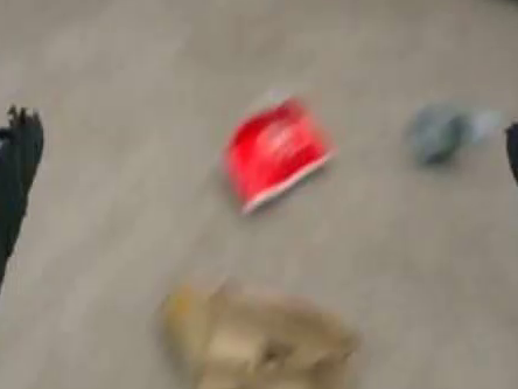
how long the red packet is (millimeters)? Write "None" for anything that's not in the picture.
150
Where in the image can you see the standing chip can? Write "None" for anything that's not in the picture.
None
Find a tan paper and give the pixel. Write "None" for anything that's not in the picture.
column 265, row 351
